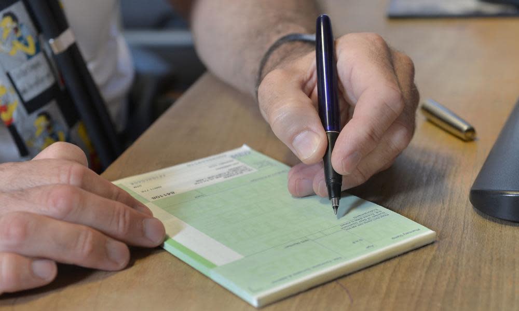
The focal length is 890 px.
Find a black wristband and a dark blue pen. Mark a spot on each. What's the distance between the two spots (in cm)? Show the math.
Black wristband: at (276, 45), depth: about 64.8 cm
Dark blue pen: at (328, 102), depth: about 51.3 cm
Gap across the image: about 5.6 cm
Depth gap = 64.8 - 51.3 = 13.5 cm
Distance = sqrt(gap across the image^2 + depth gap^2) = sqrt(5.6^2 + 13.5^2) = 14.6 cm
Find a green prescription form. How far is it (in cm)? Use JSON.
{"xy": [267, 225], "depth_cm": 47.5}
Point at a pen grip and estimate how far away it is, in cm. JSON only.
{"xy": [329, 169], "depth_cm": 49.2}
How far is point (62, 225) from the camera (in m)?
0.442
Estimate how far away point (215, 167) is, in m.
0.550
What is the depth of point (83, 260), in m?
0.441
